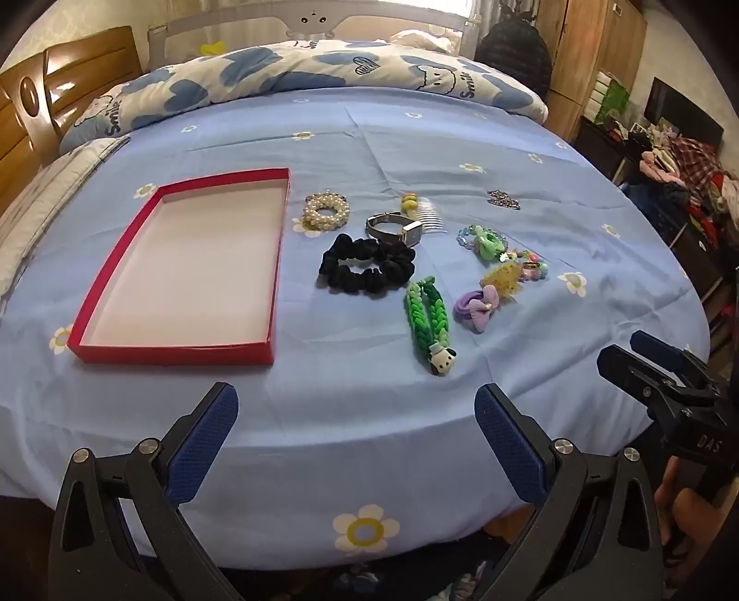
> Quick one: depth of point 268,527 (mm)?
Approx. 140 millimetres
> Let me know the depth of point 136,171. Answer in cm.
Approx. 41.9 centimetres
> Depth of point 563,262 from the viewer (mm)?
Approx. 316 millimetres
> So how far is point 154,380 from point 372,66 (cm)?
Approx. 104.2 centimetres
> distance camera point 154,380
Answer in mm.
Approx. 180 millimetres
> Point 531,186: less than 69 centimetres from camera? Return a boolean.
True
